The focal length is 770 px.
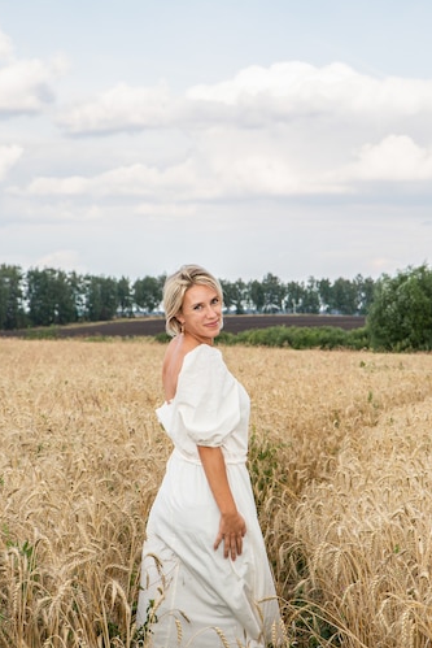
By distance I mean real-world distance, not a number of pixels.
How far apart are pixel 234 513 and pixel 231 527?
0.26ft

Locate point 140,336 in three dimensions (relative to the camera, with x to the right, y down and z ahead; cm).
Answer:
(-574, 100, 5893)

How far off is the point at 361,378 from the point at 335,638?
10989 millimetres

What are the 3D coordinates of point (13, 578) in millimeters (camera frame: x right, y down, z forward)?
(-912, 1145, 3434)

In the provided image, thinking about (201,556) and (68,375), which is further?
(68,375)

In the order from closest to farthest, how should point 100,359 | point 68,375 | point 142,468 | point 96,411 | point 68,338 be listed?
1. point 142,468
2. point 96,411
3. point 68,375
4. point 100,359
5. point 68,338

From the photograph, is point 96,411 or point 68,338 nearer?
point 96,411

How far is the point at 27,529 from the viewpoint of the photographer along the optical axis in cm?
468

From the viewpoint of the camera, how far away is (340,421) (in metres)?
9.77

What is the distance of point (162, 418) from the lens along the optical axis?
13.3 ft

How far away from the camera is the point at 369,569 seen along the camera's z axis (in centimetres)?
441

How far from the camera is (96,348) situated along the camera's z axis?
34.1m

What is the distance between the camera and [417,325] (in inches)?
2110

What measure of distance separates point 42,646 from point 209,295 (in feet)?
6.21

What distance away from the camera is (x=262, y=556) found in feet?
13.0

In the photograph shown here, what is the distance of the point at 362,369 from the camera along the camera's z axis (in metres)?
18.2

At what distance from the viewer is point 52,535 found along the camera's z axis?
4480 millimetres

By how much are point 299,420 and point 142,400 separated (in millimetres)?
2706

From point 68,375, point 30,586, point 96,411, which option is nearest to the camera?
point 30,586

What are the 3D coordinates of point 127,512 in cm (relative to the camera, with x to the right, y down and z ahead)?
(-53, 113, 460)

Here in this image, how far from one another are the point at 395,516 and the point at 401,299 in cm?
5042

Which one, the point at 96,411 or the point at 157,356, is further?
the point at 157,356

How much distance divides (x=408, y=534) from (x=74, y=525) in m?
2.06
